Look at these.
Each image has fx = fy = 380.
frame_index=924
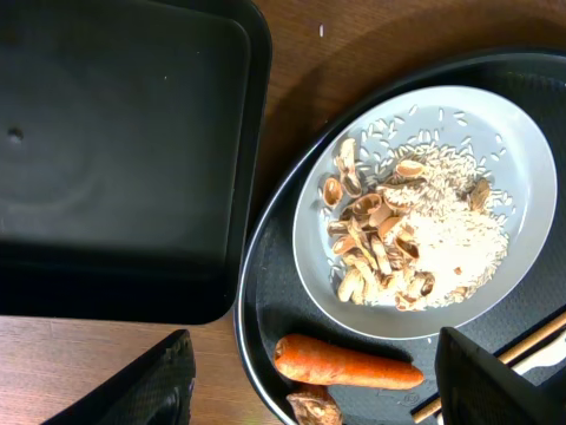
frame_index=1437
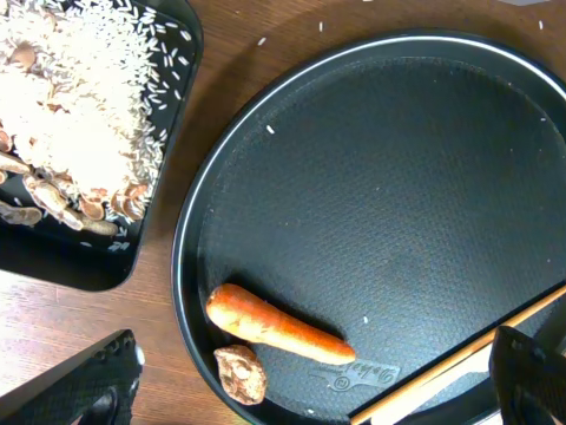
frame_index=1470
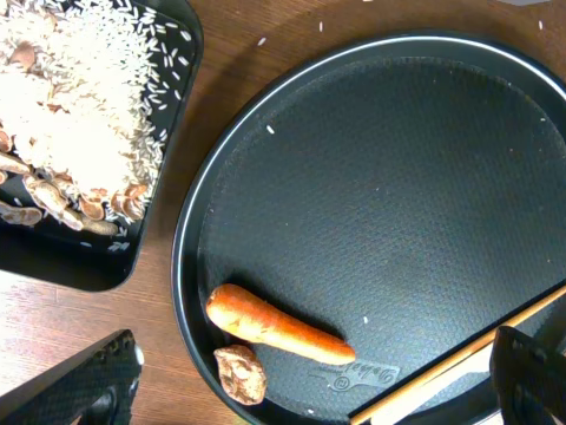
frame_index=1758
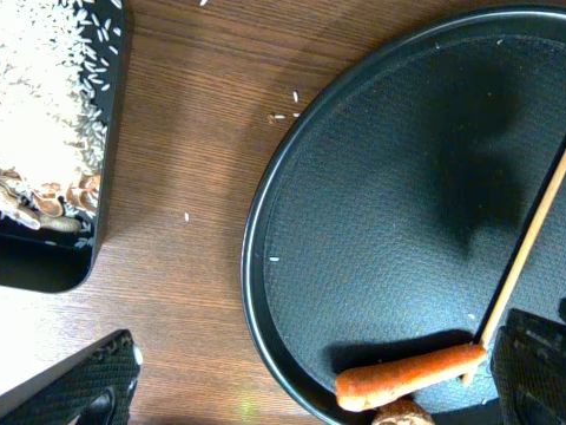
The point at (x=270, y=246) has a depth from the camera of 28 centimeters.
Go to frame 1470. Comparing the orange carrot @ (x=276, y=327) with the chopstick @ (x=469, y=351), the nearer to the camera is the orange carrot.
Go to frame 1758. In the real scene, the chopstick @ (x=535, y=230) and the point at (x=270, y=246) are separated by 21 centimeters, point to point.
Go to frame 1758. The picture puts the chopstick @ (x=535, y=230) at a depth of 29 centimeters.
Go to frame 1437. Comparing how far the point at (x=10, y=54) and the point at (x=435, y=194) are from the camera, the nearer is the point at (x=10, y=54).
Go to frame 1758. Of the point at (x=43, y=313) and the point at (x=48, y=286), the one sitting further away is the point at (x=43, y=313).
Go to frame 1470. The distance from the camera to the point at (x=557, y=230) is 31 centimeters.
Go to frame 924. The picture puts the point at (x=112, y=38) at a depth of 21 centimeters.
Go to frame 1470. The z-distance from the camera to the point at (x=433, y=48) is 25 centimeters.
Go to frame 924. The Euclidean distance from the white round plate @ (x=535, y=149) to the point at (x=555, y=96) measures 4 centimeters.
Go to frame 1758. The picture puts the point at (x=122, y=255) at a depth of 28 centimeters.
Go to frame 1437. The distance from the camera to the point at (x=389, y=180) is 29 centimeters.
